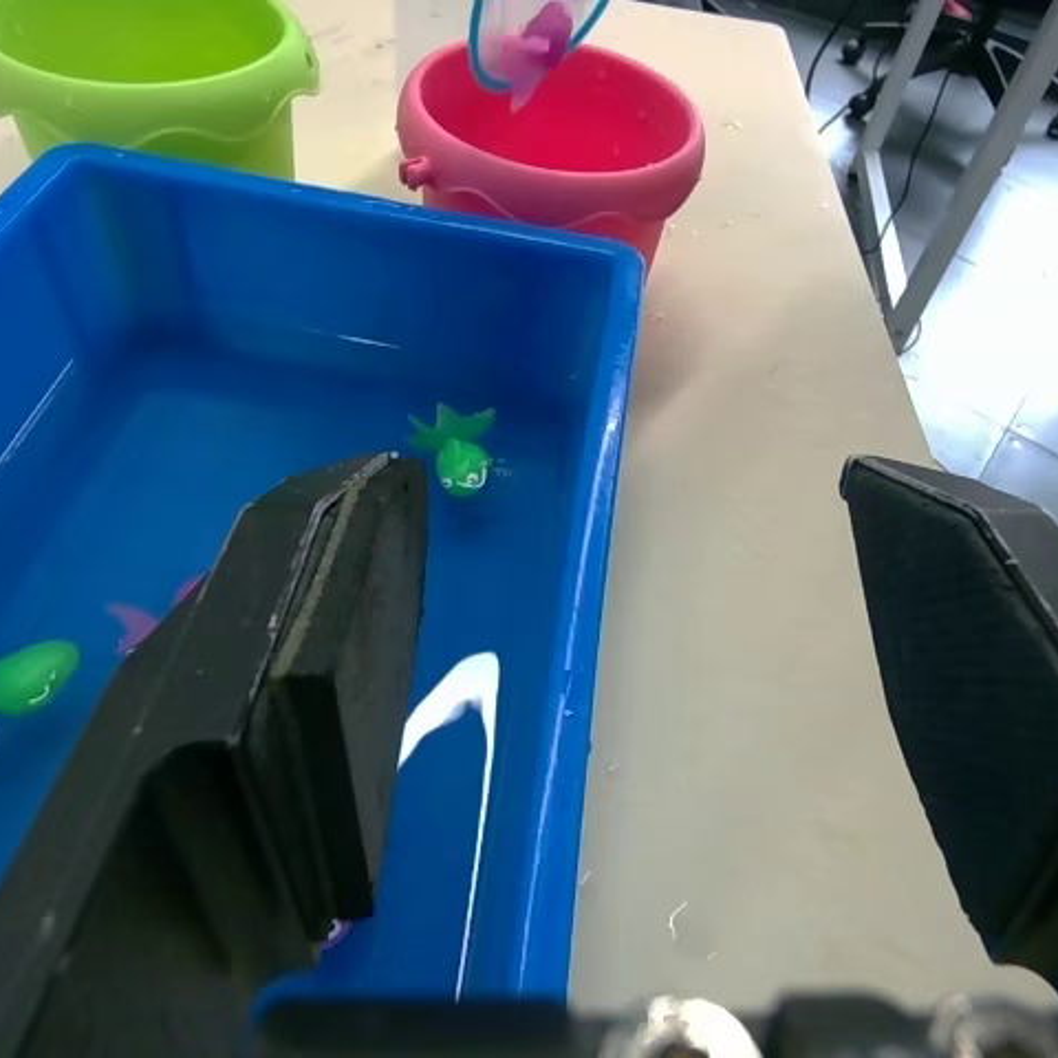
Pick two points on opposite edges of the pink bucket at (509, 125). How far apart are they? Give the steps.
Actual span ~ 11.3 cm
Opposite edges: (402, 97), (698, 175)
Span in pixels = sqrt((698 - 402)**2 + (175 - 97)**2) = 306 px
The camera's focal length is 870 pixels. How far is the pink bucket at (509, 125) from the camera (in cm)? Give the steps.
Distance = focal length * actual span / span in pixels = 870 * 11.3 / 306 = 32.1 cm
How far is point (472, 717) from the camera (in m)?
0.239
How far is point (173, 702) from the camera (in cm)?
5.6
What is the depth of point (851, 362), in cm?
41.1
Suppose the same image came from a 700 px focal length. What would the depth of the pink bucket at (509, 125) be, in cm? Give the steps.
Distance = focal length * actual span / span in pixels = 700 * 11.3 / 306 = 25.8 cm
